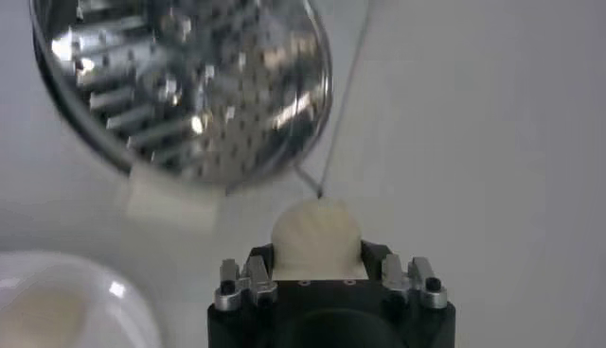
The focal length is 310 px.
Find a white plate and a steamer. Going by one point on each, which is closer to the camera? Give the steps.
White plate: at (114, 294), depth ~ 40.1 cm
Steamer: at (181, 86), depth ~ 35.0 cm
Compare the depths: 35.0 < 40.1
Closer to the camera: steamer
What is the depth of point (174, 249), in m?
0.465
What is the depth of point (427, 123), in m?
0.539
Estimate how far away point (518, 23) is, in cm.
48.9
